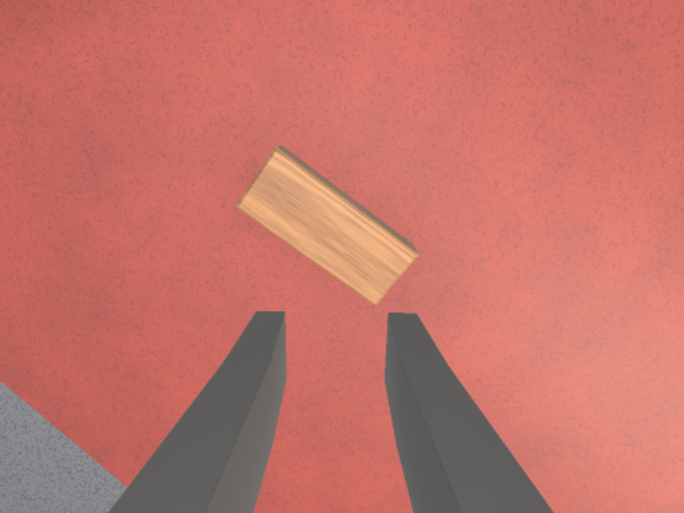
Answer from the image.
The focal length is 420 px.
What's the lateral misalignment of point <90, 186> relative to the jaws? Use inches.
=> Laterally, point <90, 186> lies away from the gripper tips by 5.7 in left.
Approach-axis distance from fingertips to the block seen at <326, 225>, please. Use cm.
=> The along-axis distance from the fingertips to the block seen at <326, 225> works out to 12.0 cm.
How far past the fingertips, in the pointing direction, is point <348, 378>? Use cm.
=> The along-axis distance from the fingertips to point <348, 378> works out to 14.3 cm.
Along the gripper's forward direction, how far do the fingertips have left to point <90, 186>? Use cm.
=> The remaining forward travel before the fingers are even with point <90, 186> is 14.6 cm.
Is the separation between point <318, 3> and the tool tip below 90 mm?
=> no
